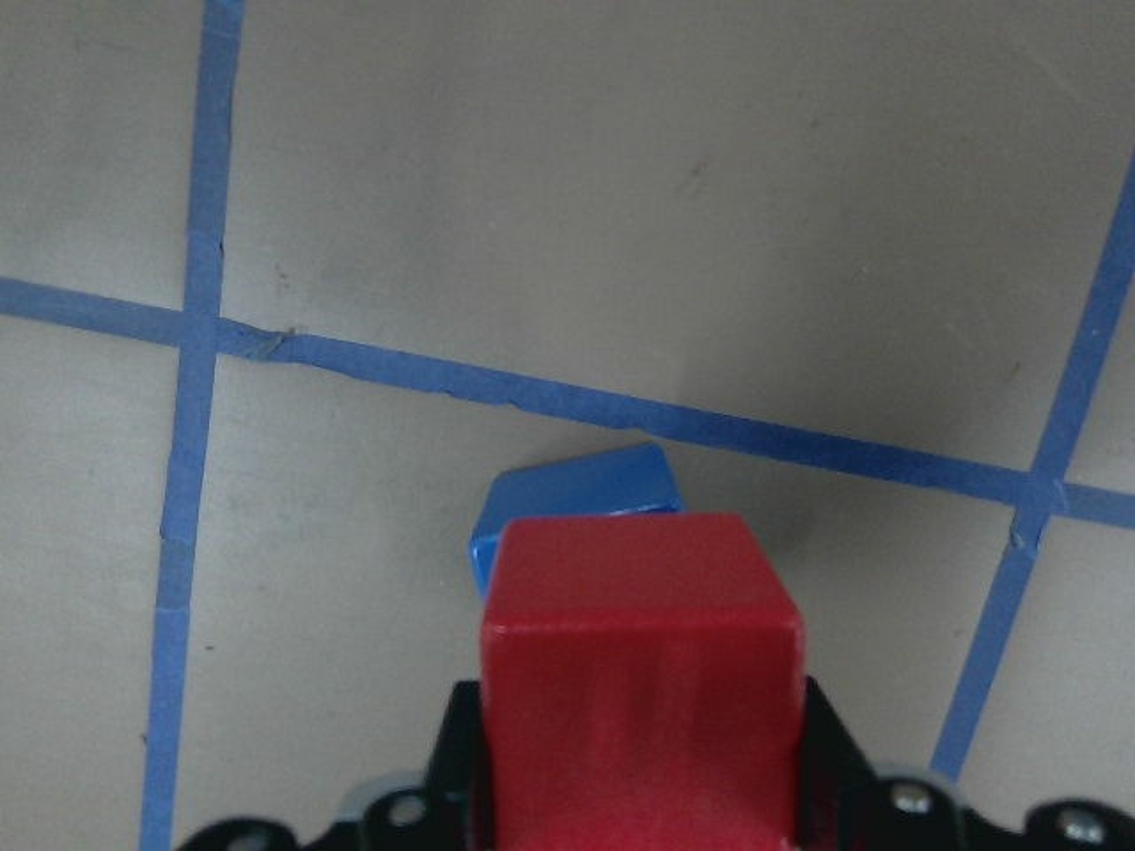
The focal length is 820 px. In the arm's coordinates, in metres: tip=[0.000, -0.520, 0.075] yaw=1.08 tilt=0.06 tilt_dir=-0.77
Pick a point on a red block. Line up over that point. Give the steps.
Red block: at (644, 637)
Where the gripper would land: (631, 722)
Gap right in the image ≈ 0.001 m
Gap up in the image ≈ 0.029 m
Image right, in the arm's axes = (cos(yaw), sin(yaw)) = (cos(1.08), sin(1.08)) = (0.471, 0.882)
Image up, in the arm's axes = (-sin(yaw), cos(yaw)) = (-0.882, 0.471)
Move = gap right × image right + gap up × image up = 0.001 × (0.471, 0.882) + 0.029 × (-0.882, 0.471) = (-0.025, 0.015) m
Target = tip + move = (0.000, -0.520) + (-0.025, 0.015) = (-0.025, -0.505) m
Length of the move = √((-0.025)² + 0.015²) = 0.029 m
Already lined up (within 0.02 m)? 0.029 ≥ 0.02, so no
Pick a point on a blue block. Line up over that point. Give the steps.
Blue block: at (625, 479)
Where the gripper would land: (631, 722)
Gap right in the image ≈ 0.001 m
Gap up in the image ≈ 0.036 m
Image right, in the arm's axes = (cos(yaw), sin(yaw)) = (cos(1.08), sin(1.08)) = (0.471, 0.882)
Image up, in the arm's axes = (-sin(yaw), cos(yaw)) = (-0.882, 0.471)
Move = gap right × image right + gap up × image up = 0.001 × (0.471, 0.882) + 0.036 × (-0.882, 0.471) = (-0.031, 0.018) m
Target = tip + move = (0.000, -0.520) + (-0.031, 0.018) = (-0.031, -0.502) m
Length of the move = √((-0.031)² + 0.018²) = 0.036 m
Already lined up (within 0.02 m)? 0.036 ≥ 0.02, so no
